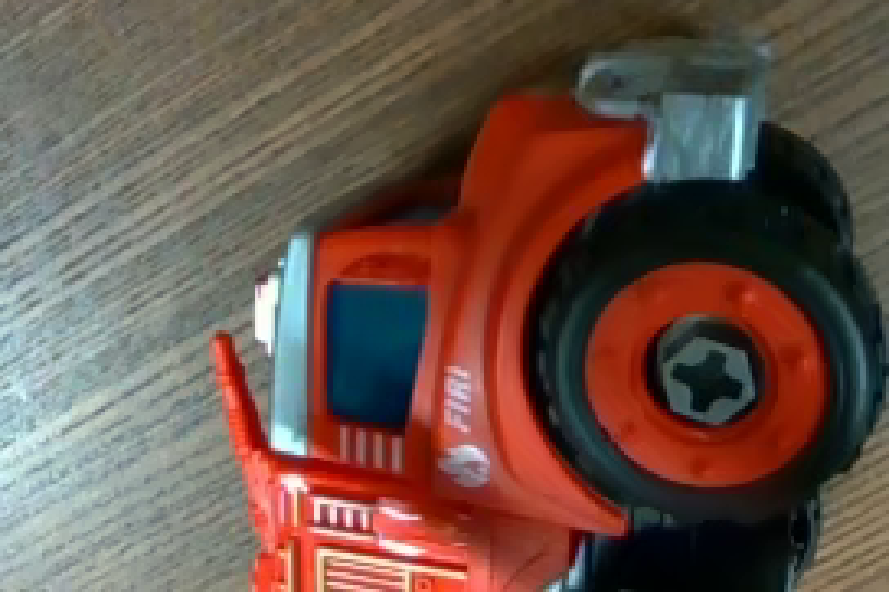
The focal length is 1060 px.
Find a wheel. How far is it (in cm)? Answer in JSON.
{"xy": [710, 361], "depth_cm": 9.8}
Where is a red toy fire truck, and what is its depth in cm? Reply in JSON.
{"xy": [573, 328], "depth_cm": 10.2}
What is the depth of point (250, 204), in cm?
16.2
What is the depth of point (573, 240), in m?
0.10
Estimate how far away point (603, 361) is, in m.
0.10
